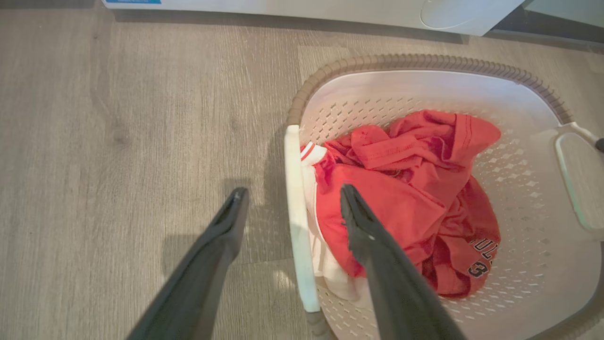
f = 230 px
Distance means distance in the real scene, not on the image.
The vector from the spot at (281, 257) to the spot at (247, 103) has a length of 8 in.
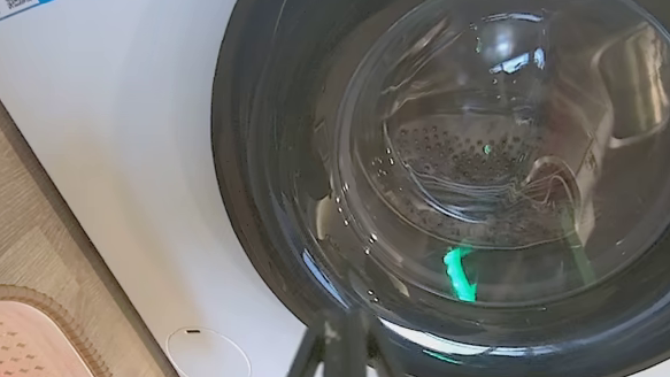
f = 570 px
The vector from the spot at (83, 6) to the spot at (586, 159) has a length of 17 in.
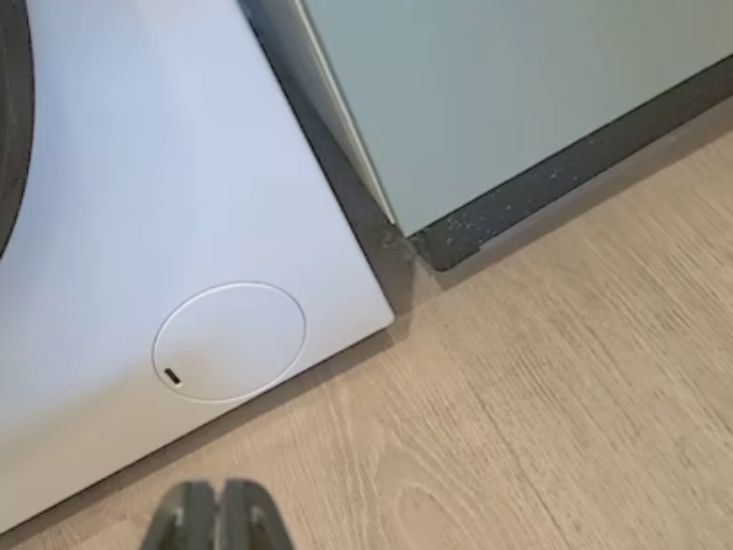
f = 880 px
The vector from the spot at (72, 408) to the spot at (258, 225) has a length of 8 in.
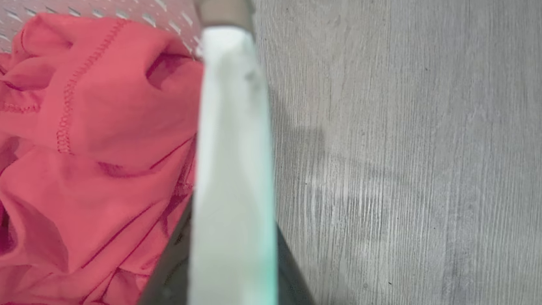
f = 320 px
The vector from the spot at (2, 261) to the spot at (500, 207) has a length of 17 in.
